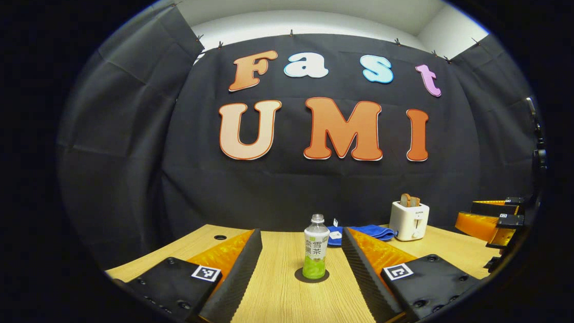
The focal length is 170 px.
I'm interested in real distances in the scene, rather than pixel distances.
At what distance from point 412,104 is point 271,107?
0.744m

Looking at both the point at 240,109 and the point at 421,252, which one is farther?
the point at 240,109

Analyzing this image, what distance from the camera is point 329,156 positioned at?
66.3cm

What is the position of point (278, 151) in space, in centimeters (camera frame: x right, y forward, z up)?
(-3.6, 69.1, 4.7)

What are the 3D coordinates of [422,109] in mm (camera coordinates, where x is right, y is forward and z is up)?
(746, 638, 333)

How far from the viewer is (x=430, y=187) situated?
1.976 feet

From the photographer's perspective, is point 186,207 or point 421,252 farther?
point 186,207

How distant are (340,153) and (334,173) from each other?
0.101 metres

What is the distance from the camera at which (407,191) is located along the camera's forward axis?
65.0 centimetres

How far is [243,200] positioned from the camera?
0.707 meters

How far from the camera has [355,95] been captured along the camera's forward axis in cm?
66.0

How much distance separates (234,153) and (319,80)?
547mm

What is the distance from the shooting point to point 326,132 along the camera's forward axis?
66.1 centimetres

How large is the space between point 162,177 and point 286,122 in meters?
0.765

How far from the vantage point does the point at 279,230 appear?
70.4 centimetres

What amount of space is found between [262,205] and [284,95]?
569 millimetres

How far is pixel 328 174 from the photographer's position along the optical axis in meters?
0.674

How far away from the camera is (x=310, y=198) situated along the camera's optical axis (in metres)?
0.687

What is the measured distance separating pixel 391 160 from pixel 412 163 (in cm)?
13.9

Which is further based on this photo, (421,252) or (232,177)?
(232,177)

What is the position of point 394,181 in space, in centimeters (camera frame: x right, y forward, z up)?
(50.4, 65.5, -10.8)
